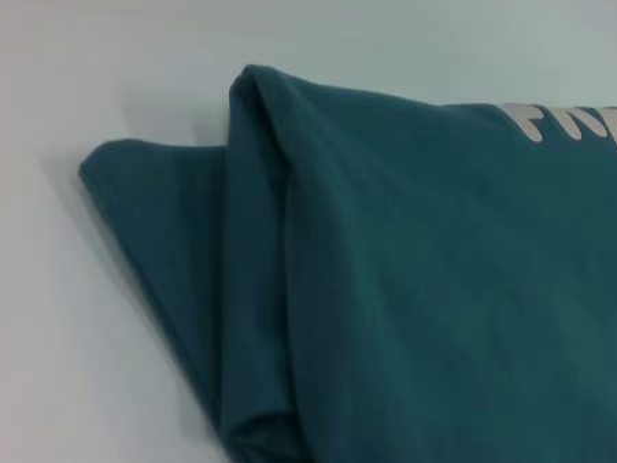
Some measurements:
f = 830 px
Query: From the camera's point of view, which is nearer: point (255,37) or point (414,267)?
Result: point (414,267)
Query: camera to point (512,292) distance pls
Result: 32.9 cm
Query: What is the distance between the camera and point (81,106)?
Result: 30.8 cm
